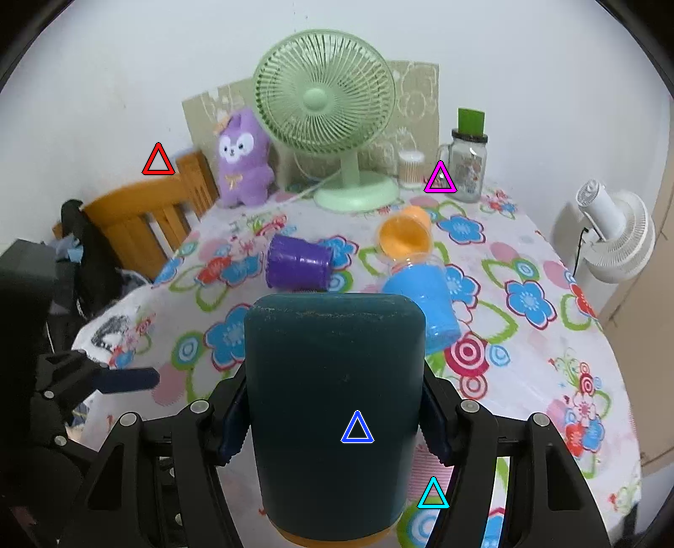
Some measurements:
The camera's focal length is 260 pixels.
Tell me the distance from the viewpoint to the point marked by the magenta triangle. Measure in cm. 55.8 cm.
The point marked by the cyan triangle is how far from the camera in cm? It's 15.1 cm away.
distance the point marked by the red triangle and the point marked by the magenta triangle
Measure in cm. 76.8 cm or so.
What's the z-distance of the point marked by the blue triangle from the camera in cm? Its depth is about 7.7 cm.
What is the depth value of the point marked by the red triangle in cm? Its depth is about 54.2 cm.
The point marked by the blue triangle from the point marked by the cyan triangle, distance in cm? Just about 16.0 cm.
